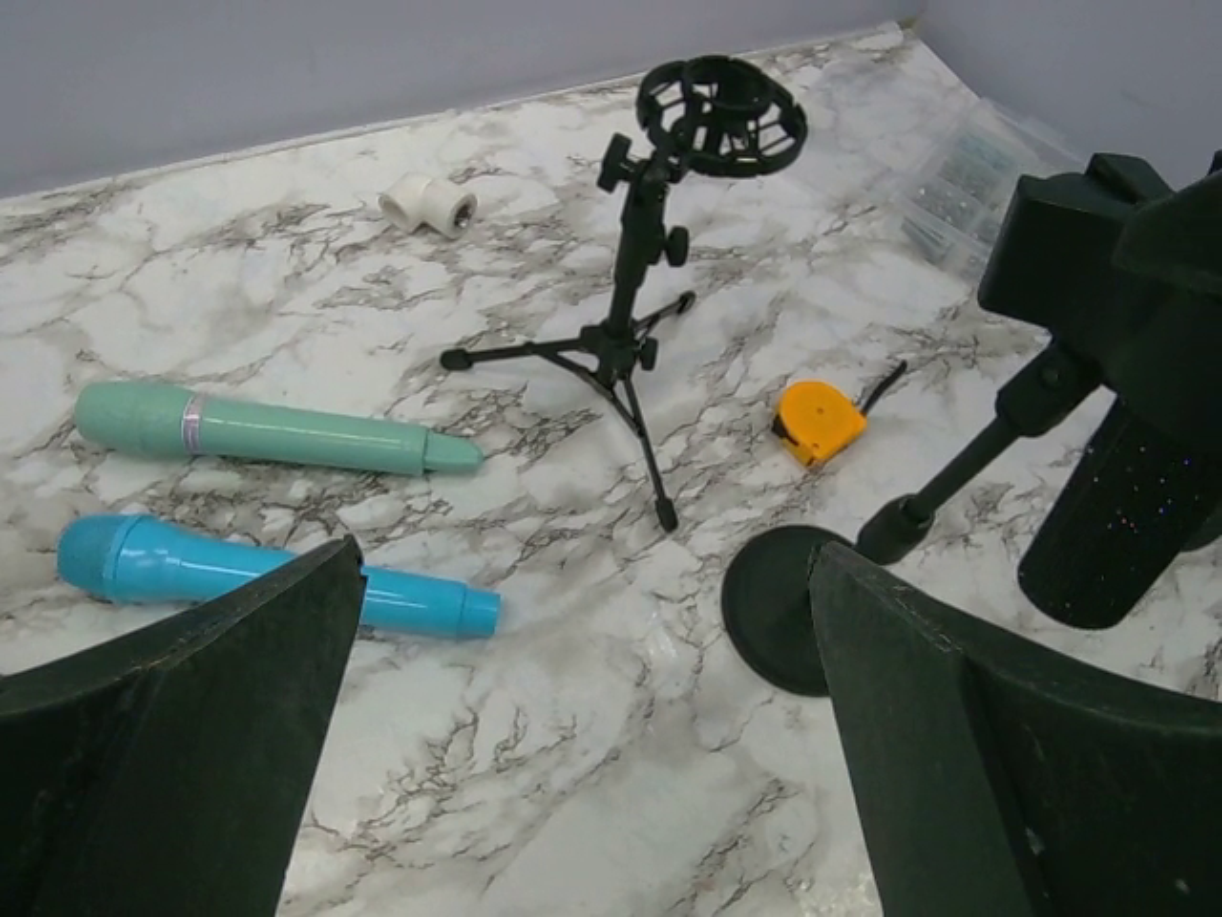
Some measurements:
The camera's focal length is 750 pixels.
If the white fitting were shoved sideways into the orange tape measure, which side of the white fitting would take the hit, right or left, as the camera sees it?
=> right
If the orange tape measure is pushed straight away from the white fitting, which way does the orange tape measure slide in the image, left or right?
=> right
If this photo were rotated 180 degrees, which would then sit nearer the top edge, the green microphone at column 268, row 426 or the white fitting?
=> the green microphone
Which side edge of the image is the green microphone at column 268, row 426 close to, right or left?
=> left
Suppose you trimmed away the right half of the picture. Would most of the blue microphone at column 180, row 562 remain?
=> yes
